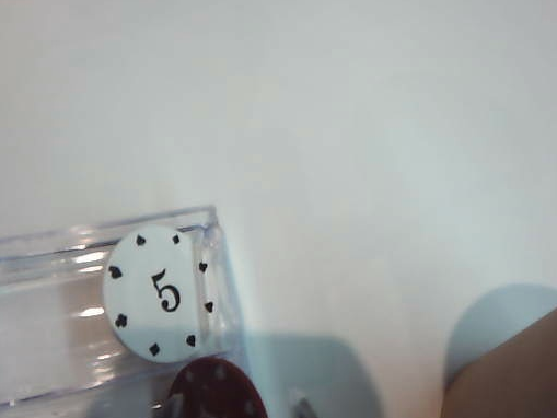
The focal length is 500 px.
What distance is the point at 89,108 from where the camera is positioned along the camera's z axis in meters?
0.185

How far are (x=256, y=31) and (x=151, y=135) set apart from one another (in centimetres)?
6.9

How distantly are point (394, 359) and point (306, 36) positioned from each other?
138 mm

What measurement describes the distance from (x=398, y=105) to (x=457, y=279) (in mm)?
76

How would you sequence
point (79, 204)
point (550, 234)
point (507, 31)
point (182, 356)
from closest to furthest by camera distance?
1. point (182, 356)
2. point (79, 204)
3. point (550, 234)
4. point (507, 31)

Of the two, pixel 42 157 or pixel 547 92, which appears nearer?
pixel 42 157

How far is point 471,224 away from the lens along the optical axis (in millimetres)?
186

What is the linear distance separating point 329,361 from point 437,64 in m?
0.140

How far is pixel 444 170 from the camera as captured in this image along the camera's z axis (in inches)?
7.70

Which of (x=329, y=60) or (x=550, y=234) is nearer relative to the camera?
(x=550, y=234)

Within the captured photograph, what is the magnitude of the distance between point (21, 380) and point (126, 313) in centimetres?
3.6

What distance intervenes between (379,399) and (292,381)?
1.08 inches

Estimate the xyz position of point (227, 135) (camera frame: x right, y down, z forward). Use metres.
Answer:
(-0.020, -0.028, 0.189)

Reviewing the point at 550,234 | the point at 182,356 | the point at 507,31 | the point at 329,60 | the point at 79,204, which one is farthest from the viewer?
the point at 507,31

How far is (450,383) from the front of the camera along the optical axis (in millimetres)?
160

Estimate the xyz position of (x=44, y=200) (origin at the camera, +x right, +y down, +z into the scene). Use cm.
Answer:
(-7.8, -0.3, 16.7)

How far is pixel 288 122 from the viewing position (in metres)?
0.196

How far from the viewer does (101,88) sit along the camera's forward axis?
0.191m

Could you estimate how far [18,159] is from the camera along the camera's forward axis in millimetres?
173

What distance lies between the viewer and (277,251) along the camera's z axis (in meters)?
0.171

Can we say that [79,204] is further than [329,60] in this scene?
No

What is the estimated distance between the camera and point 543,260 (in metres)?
0.184

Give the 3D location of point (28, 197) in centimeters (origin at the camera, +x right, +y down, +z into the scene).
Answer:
(-8.3, -0.4, 16.7)
